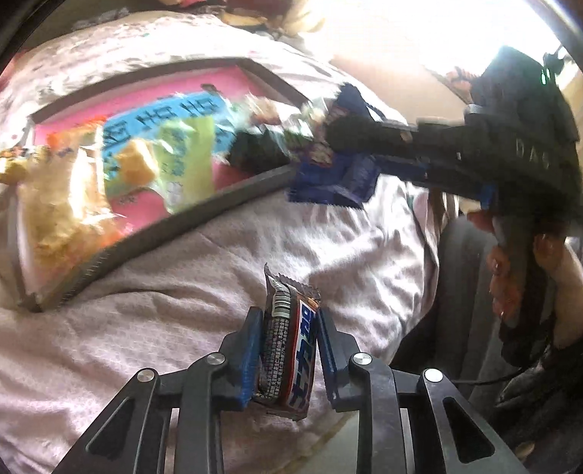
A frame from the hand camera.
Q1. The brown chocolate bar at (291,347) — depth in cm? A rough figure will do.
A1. It's 10 centimetres away.

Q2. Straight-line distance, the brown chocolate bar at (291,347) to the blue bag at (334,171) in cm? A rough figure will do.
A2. About 9 centimetres.

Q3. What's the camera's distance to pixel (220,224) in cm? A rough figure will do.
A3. 15 centimetres.

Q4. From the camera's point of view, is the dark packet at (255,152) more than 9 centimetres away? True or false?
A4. true

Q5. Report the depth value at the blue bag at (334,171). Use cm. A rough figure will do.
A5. It's roughly 12 centimetres from the lens.

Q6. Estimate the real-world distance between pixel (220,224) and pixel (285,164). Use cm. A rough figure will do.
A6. ~6 centimetres

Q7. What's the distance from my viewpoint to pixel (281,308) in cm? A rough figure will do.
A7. Approximately 11 centimetres.

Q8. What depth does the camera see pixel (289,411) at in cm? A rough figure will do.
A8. Roughly 9 centimetres.

